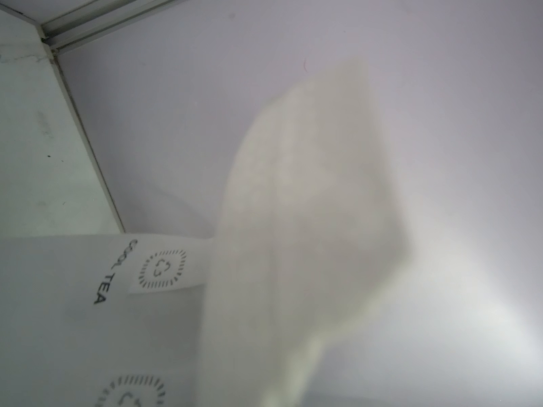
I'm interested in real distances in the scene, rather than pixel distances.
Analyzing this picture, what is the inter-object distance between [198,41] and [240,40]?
0.231 feet

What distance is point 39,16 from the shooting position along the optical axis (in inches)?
12.37

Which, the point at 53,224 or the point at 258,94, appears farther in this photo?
the point at 258,94

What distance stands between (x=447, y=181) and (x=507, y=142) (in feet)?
0.345

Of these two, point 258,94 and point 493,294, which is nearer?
point 258,94

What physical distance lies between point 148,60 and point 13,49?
17.0 centimetres

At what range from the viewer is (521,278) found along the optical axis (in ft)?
1.623

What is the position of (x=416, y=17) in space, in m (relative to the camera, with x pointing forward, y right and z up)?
(0.369, 0.223, 0.270)

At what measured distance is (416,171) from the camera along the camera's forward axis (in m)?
0.437

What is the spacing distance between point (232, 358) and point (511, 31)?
567 millimetres

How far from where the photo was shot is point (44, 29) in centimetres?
33.4

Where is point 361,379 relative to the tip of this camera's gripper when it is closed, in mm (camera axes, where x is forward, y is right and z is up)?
(481, 221, -350)

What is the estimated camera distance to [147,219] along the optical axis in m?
0.456

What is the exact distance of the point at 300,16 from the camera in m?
0.366

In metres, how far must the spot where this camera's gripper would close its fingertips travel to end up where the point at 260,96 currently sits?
0.376

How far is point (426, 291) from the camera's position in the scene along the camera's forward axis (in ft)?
1.668

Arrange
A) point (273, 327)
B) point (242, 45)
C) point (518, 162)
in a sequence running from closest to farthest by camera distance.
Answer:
point (273, 327)
point (242, 45)
point (518, 162)

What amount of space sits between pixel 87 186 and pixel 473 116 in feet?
2.118

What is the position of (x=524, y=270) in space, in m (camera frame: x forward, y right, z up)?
(0.489, 0.492, -0.122)

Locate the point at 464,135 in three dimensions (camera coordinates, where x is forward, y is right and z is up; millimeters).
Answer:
(419, 329, 110)

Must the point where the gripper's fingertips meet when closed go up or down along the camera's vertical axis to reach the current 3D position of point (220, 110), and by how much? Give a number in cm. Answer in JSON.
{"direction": "up", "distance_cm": 20.5}

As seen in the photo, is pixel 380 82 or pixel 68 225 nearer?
pixel 68 225

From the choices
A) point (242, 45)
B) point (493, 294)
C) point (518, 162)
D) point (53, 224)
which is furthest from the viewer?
point (493, 294)

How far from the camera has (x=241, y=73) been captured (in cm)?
38.7

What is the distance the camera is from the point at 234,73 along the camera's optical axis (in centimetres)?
38.7

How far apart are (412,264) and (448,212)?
0.380 feet

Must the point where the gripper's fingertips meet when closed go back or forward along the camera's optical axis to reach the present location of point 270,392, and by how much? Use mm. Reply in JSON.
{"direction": "back", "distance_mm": 35}
